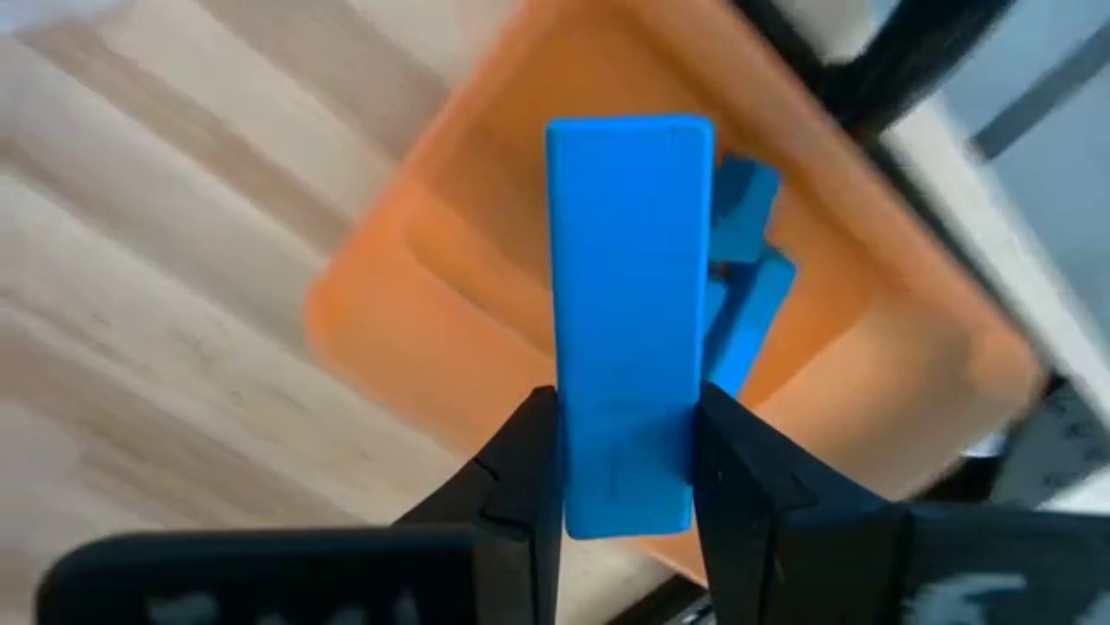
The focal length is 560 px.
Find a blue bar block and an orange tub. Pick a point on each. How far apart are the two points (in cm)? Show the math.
Blue bar block: at (630, 164), depth ≈ 7.9 cm
Orange tub: at (895, 372), depth ≈ 22.8 cm
Offset across the image ≈ 13.4 cm
Depth offset = 22.8 - 7.9 = 14.9 cm
Straight-line distance = √(offset across the image² + depth offset²) = √(13.4² + 14.9²) = 20.0 cm
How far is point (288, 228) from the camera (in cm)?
20.0
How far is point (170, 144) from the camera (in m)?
0.18
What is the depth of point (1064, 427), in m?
0.24
